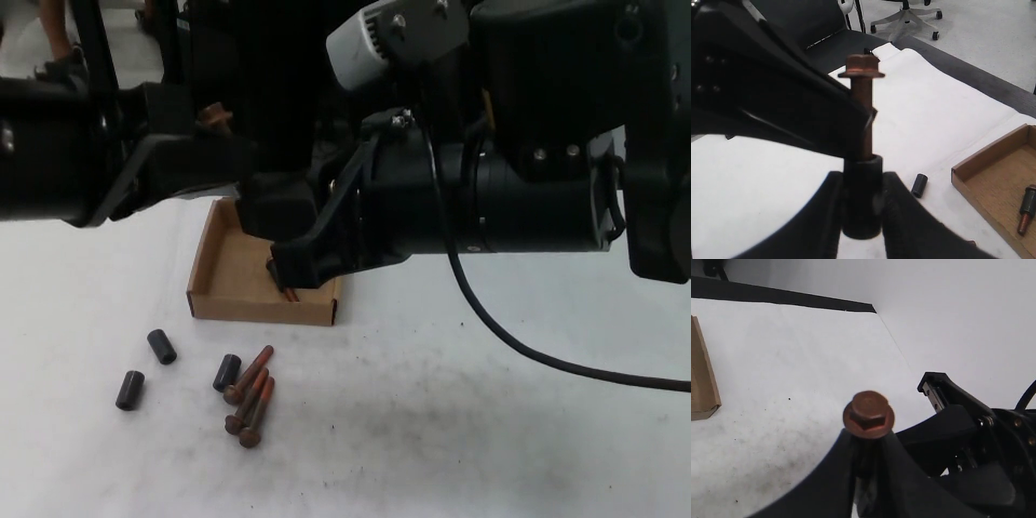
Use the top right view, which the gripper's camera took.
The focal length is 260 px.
Next, the distance between point (711, 242) and the sleeve near (862, 186). (in m) Digits only. -> 0.437
Could you work out the distance between point (920, 9) and point (875, 126) (m)? Digits only. -> 2.089
Estimate the true distance between point (1002, 182) and point (872, 207). (in m) Digits only. -> 0.358
